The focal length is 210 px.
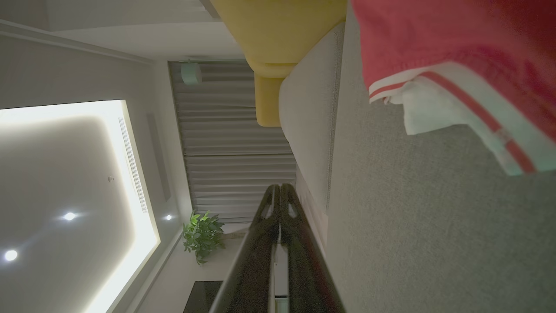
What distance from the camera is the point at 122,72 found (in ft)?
8.683

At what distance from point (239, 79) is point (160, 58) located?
1.112 m

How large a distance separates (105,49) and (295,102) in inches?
98.75

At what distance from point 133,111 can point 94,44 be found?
3.066ft

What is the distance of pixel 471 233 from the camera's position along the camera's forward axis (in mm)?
129

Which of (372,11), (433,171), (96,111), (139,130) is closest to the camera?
(372,11)

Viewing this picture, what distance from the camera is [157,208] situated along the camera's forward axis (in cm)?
339.9

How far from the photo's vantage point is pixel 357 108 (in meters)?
0.282

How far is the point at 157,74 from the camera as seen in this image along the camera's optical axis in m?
3.219

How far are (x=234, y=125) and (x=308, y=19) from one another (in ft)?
10.389

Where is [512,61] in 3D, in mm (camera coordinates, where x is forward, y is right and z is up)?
(74, 86, 42)

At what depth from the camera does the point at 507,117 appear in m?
0.076

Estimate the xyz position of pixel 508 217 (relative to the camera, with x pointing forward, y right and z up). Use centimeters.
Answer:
(10.9, 12.2, -2.3)

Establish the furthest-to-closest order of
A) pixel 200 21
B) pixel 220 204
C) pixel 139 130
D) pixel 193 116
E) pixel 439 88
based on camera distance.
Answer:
pixel 220 204 > pixel 193 116 > pixel 139 130 > pixel 200 21 > pixel 439 88

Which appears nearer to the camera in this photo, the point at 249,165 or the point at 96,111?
the point at 96,111

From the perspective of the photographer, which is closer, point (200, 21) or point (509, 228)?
point (509, 228)

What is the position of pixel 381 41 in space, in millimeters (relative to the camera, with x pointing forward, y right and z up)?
(136, 66, 85)

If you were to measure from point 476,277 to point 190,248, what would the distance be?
3.788 meters

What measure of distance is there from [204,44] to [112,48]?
107.0cm

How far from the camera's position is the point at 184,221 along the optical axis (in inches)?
156.02

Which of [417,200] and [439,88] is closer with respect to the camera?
[439,88]

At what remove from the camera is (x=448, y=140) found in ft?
0.470

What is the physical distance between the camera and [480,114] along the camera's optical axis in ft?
0.270
